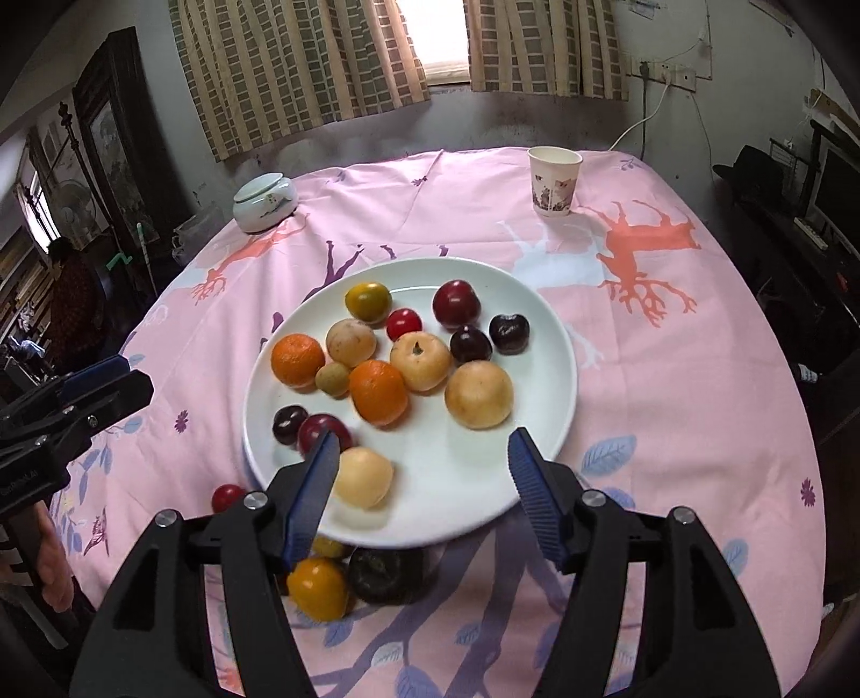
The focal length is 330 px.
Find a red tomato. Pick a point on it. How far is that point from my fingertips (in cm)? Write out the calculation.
Where the fingertips would meet: at (428, 442), depth ≈ 12.9 cm
Red tomato: at (404, 321), depth ≈ 26.7 cm
Forward = object depth − fingertip depth = 26.7 − 12.9 = 13.8 cm
Right of the fingertips ≈ -1.8 cm
Down from the fingertips ≈ -6.1 cm
Straight-line distance = √(forward² + right² + down²) = √(13.8² + (-1.8)² + (-6.1)²) = 15.2 cm
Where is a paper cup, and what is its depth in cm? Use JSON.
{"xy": [553, 166], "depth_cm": 32.8}
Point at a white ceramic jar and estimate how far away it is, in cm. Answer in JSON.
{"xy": [267, 200], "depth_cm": 51.1}
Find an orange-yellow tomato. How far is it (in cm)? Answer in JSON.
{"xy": [317, 580], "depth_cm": 14.7}
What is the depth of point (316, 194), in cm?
60.6
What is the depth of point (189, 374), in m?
0.324
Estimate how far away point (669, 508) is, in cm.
15.3
